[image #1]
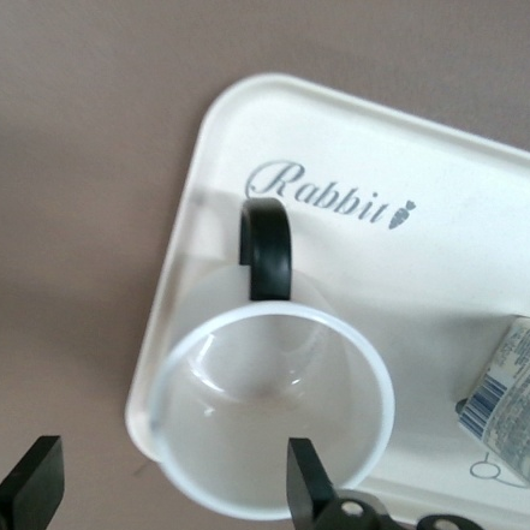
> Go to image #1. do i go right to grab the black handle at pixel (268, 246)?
Yes.
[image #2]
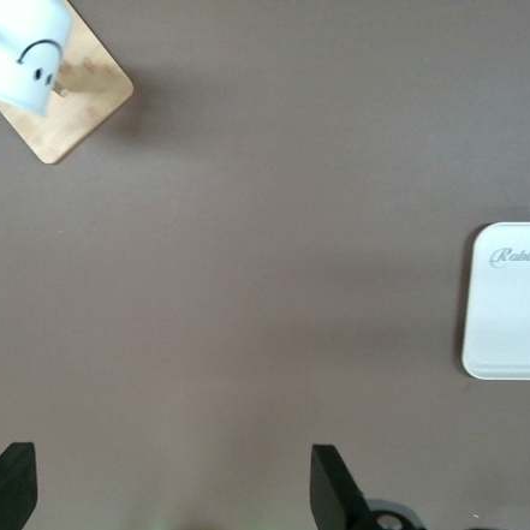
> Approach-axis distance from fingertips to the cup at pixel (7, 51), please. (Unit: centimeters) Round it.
About 20 cm.
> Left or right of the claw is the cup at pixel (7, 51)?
Left.
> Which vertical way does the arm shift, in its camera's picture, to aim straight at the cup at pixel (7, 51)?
Up.
